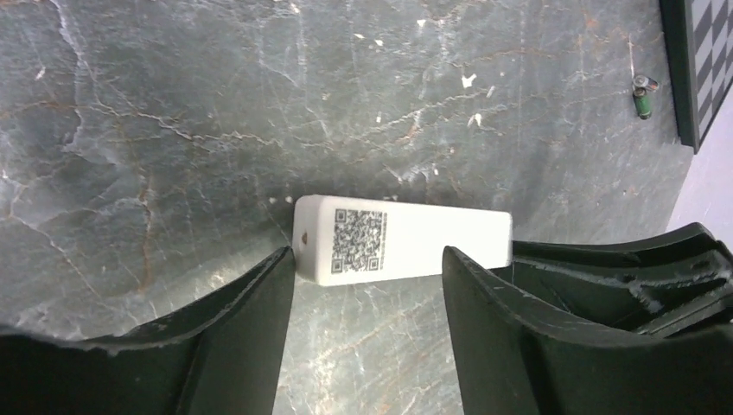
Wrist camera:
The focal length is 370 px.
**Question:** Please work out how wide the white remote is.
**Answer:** 3.4 cm.

